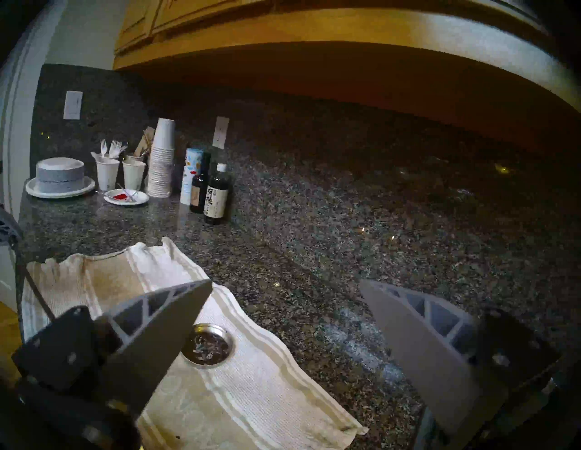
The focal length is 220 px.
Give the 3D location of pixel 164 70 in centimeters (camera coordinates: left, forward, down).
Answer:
(39.1, 62.3, -49.0)

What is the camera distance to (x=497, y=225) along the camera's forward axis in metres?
0.358

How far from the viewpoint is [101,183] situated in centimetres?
73.4

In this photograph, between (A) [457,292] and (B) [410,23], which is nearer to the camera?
(B) [410,23]

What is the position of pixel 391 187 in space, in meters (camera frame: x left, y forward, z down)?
(-0.229, 0.472, -0.077)

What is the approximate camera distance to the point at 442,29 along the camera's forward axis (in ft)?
0.530

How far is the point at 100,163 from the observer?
70.2 centimetres

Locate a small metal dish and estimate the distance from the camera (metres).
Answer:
(207, 345), 0.330 metres

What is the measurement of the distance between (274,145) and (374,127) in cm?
28.9

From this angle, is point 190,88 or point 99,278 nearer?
point 99,278

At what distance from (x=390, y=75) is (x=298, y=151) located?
1.106 ft

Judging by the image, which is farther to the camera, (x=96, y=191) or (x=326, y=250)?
(x=96, y=191)

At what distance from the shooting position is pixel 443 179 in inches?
16.06

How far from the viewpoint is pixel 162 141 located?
2.522ft

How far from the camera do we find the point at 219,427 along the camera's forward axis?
0.226m

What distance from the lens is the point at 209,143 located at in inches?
32.42

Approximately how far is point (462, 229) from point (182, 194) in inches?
34.54

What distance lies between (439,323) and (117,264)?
21.92 inches
